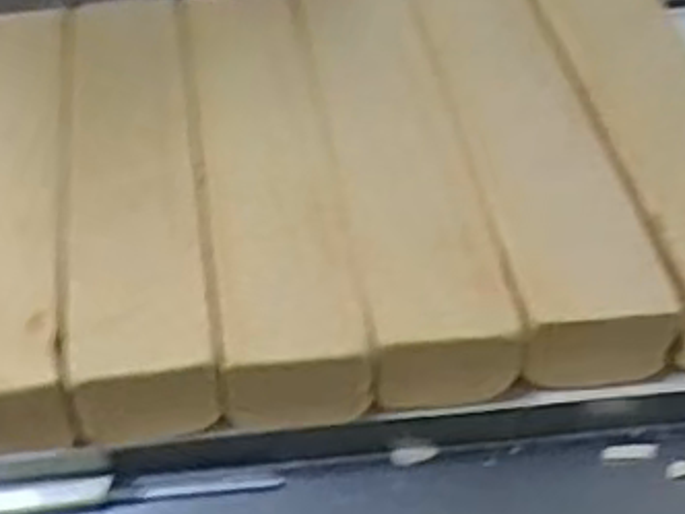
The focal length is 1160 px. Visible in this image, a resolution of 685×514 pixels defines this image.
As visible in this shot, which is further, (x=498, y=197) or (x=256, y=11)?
(x=256, y=11)

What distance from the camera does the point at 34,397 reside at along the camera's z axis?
1.783ft

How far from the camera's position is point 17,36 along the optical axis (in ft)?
2.441

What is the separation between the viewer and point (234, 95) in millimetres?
715

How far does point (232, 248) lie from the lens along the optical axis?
610 millimetres

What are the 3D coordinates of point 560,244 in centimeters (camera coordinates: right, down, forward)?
(11.1, -0.6, 61.3)

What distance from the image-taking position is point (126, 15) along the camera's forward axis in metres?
0.754

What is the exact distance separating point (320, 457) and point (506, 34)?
34.2 cm

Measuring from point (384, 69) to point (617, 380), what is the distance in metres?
0.255

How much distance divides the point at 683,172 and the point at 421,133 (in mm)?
148

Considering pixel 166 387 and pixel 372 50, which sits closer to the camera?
pixel 166 387

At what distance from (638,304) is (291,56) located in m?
0.292

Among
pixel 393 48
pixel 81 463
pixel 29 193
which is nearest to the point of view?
pixel 81 463

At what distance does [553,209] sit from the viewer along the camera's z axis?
0.640 metres

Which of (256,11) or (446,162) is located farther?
(256,11)

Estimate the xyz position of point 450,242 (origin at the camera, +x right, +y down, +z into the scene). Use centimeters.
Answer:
(5.6, -0.7, 62.1)

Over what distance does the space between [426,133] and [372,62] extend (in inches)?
3.26

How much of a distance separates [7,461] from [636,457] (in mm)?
306

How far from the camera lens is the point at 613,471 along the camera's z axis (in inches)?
22.45

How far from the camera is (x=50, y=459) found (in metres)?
0.547

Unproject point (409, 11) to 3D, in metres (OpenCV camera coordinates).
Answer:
(0.043, -0.161, 0.791)

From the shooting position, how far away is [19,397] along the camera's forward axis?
54.3 centimetres

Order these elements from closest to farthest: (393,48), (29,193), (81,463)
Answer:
(81,463)
(29,193)
(393,48)
